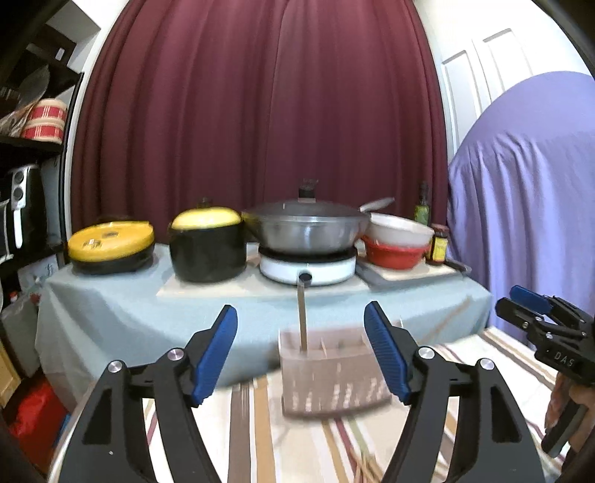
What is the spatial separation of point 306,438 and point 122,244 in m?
0.591

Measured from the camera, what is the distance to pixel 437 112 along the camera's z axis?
73.4 centimetres

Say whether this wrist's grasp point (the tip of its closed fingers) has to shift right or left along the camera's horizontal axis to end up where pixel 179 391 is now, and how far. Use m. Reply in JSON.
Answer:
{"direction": "left", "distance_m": 0.039}

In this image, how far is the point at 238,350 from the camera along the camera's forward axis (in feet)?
1.340

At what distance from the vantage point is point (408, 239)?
55.4cm

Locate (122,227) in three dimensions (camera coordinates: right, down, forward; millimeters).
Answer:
(-595, -76, 587)

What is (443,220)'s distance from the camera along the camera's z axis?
33.96 inches

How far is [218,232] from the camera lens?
50.7 cm

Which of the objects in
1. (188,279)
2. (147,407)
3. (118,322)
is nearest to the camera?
(147,407)

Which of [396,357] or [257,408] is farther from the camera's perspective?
[257,408]

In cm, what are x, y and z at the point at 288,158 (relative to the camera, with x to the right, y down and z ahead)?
(-4.8, -36.2, 85.4)

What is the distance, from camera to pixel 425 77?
2.291ft

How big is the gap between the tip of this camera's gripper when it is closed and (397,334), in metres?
0.061

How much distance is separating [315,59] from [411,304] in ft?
3.273

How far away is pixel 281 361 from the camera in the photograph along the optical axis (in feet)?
0.856

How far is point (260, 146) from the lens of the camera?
842 millimetres

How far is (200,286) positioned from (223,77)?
33.21 inches

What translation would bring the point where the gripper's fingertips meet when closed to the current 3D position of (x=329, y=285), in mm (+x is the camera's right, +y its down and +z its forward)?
(70, 52, 411)

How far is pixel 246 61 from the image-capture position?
720 mm

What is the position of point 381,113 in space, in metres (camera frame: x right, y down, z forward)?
(0.372, -0.628, 0.862)

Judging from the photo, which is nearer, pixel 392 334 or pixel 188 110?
pixel 392 334

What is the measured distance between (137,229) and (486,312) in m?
1.151

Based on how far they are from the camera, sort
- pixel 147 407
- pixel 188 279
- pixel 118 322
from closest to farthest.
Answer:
pixel 147 407 < pixel 118 322 < pixel 188 279

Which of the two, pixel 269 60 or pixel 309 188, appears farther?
pixel 269 60

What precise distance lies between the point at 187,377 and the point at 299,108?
0.966 m

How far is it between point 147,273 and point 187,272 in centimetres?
15.6

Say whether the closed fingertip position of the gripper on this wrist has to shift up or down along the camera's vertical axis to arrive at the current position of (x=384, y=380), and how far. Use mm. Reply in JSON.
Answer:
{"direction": "down", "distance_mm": 163}
